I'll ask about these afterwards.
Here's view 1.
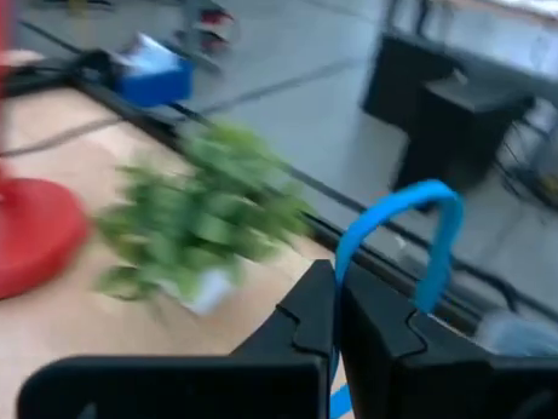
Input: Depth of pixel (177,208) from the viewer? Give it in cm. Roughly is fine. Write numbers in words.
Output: twenty-four centimetres
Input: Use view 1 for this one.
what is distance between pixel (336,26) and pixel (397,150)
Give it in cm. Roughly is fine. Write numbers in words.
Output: two hundred forty-nine centimetres
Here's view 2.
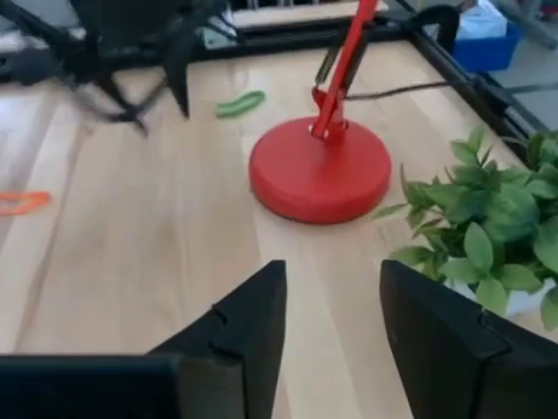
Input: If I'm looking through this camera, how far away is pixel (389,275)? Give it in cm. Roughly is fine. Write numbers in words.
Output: ten centimetres
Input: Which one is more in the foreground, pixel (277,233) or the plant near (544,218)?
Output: the plant near (544,218)
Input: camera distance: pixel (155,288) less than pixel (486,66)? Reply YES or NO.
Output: YES
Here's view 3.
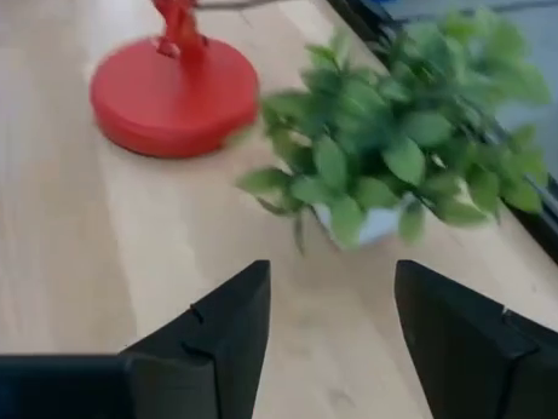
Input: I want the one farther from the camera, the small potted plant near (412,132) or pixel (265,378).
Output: pixel (265,378)
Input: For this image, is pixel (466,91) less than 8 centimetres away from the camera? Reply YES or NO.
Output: NO
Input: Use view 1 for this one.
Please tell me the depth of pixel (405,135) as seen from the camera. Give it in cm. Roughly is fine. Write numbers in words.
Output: two hundred forty-seven centimetres
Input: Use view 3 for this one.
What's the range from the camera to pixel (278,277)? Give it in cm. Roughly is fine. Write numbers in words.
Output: twenty-seven centimetres
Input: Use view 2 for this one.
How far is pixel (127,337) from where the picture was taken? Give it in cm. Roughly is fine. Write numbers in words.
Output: thirty centimetres
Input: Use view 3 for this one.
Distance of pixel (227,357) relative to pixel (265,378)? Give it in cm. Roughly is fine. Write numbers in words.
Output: eighteen centimetres
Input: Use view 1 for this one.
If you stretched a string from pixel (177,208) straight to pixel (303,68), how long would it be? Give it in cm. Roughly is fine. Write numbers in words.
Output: three hundred eleven centimetres
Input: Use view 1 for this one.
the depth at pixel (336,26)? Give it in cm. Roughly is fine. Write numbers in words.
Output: four hundred nineteen centimetres
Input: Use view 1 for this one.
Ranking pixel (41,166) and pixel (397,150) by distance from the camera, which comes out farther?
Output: pixel (397,150)
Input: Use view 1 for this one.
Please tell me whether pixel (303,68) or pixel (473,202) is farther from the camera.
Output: pixel (303,68)
